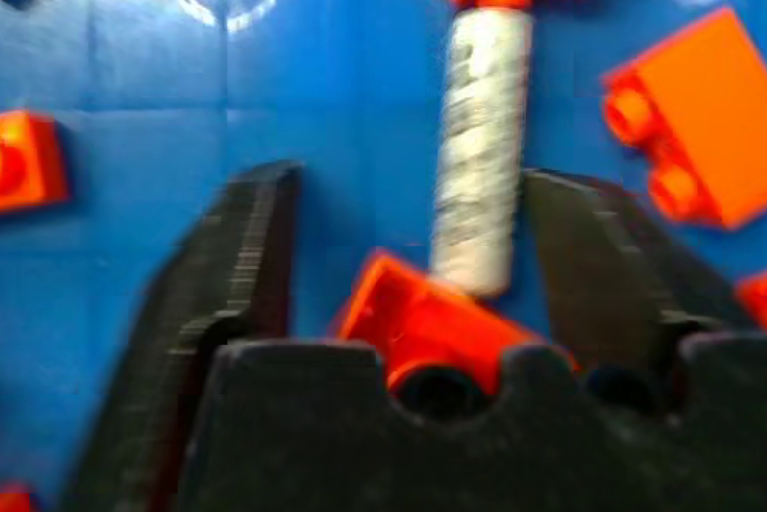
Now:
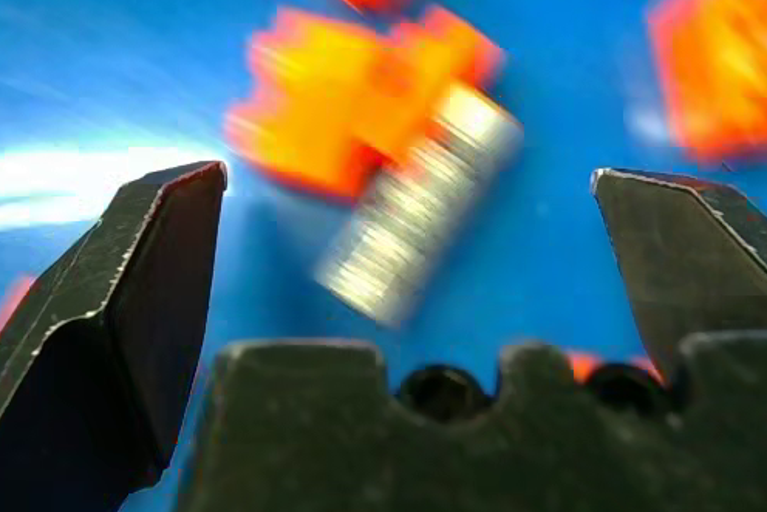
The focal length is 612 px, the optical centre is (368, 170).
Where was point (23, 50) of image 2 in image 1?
out of view
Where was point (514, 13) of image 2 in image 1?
out of view
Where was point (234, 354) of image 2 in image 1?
on the gripper
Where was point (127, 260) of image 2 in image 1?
on the gripper
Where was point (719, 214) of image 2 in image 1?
on the gripper
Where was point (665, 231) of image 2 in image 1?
on the gripper
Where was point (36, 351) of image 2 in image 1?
on the gripper
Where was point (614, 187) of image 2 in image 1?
on the gripper
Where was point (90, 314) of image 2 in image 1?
on the gripper
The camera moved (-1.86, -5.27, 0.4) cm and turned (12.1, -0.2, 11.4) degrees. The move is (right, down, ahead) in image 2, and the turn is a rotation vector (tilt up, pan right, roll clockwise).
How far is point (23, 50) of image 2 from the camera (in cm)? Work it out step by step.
In image 1: out of view, so can't triangulate
Depth ~ 12.6 cm
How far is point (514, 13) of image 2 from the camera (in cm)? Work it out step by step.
In image 1: out of view, so can't triangulate
Depth ~ 12.9 cm
